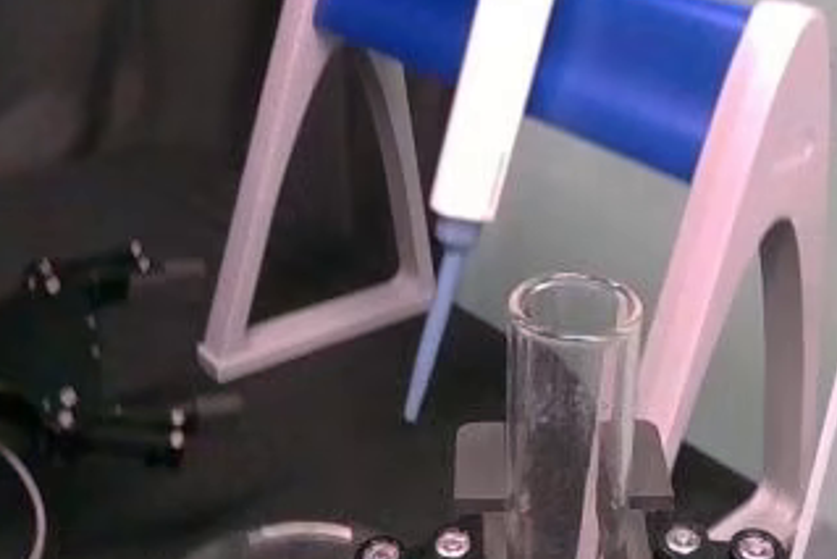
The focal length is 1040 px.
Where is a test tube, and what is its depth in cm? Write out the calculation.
Pixel: (594, 444)
Edges: (510, 468), (628, 473)
Size in the image = sqrt((628 - 510)^2 + (473 - 468)^2) = 118 px
True size: about 1.7 cm
Distance from the camera = focal length * true size / size in the image = 1040 * 1.7 / 118 = 15.0 cm
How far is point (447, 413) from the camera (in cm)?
60.0
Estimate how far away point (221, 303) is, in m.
0.608
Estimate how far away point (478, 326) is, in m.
0.695
